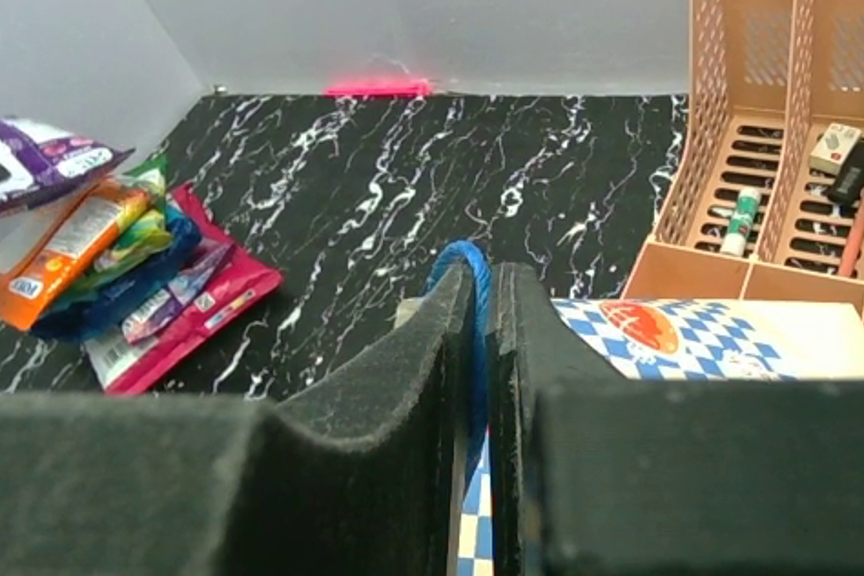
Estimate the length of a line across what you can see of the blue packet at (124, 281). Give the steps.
True span: about 15.7 cm
Opposite edges: (59, 339), (192, 222)
Span in pixels = sqrt((192 - 59)^2 + (339 - 222)^2) = 177 px
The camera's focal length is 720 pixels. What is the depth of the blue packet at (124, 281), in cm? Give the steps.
Depth = focal length * true span / span in pixels = 720 * 15.7 / 177 = 63.9 cm
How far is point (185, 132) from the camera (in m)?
1.014
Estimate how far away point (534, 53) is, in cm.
86.9
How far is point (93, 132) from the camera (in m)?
0.943
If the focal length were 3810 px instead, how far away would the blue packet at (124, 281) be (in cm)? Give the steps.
Depth = focal length * true span / span in pixels = 3810 * 15.7 / 177 = 337.9 cm
